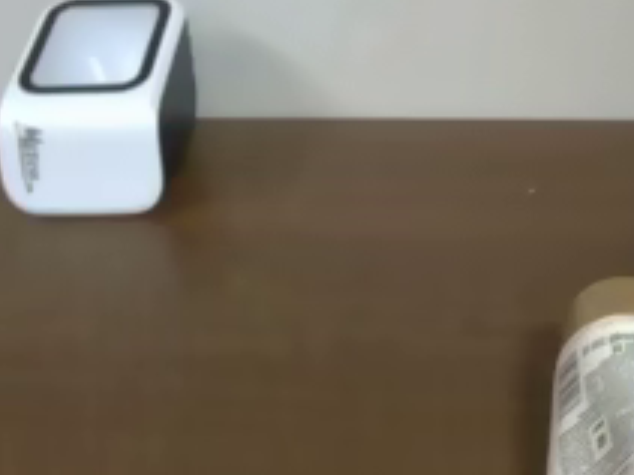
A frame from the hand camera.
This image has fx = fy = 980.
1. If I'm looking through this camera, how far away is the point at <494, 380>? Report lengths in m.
0.391 meters
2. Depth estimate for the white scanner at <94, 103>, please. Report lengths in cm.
52.6 centimeters
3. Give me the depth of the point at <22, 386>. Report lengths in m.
0.418 meters
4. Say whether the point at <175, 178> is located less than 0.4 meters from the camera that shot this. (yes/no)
no
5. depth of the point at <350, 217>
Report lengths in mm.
521 millimeters
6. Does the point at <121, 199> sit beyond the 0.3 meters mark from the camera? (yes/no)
yes
